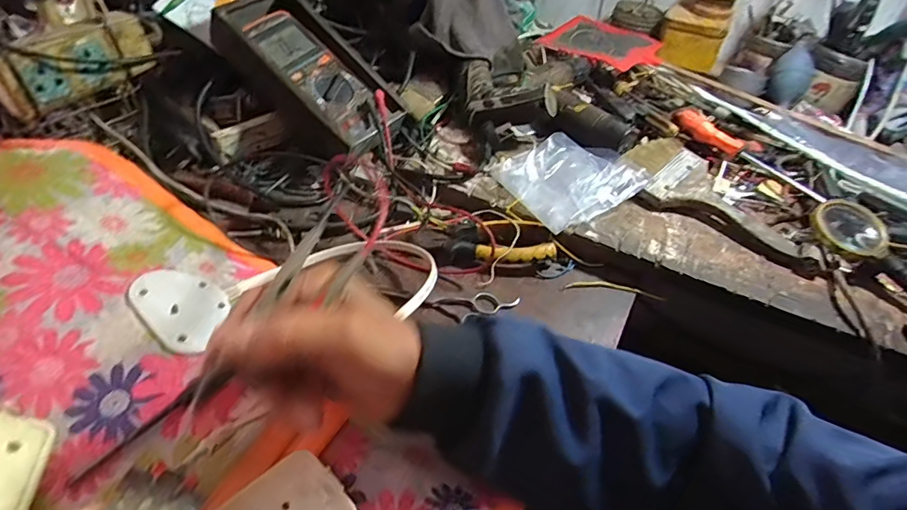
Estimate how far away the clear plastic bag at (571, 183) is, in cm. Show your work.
Edge pixels: (492, 171), (650, 178)
Physical span across the line of sight ~ 18.3 cm
Apparent span = sqrt((650 - 492)**2 + (178 - 171)**2) = 158 px
Focal length ~ 500 px
Distance from the camera = focal length * physical span / apparent span = 500 * 18.3 / 158 = 57.9 cm
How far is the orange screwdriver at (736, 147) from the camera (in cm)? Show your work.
Edge pixels: (674, 112), (826, 199)
Physical span across the line of sight ~ 22.4 cm
Apparent span = sqrt((826 - 674)**2 + (199 - 112)**2) = 175 px
Distance from the camera = focal length * physical span / apparent span = 500 * 22.4 / 175 = 64.0 cm
